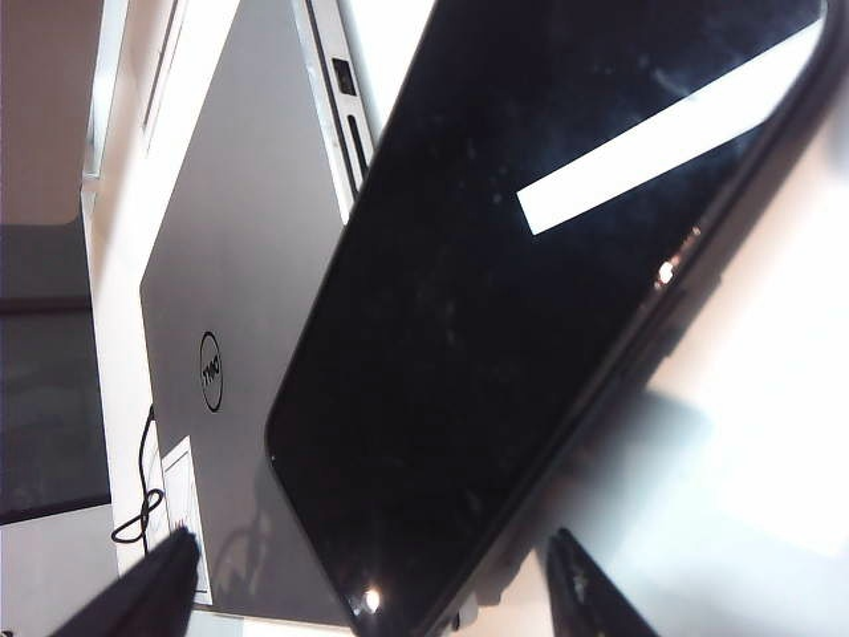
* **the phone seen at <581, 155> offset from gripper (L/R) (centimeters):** right 3.4
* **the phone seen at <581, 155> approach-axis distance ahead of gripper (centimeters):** 4.3
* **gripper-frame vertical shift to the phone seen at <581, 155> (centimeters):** up 5.0
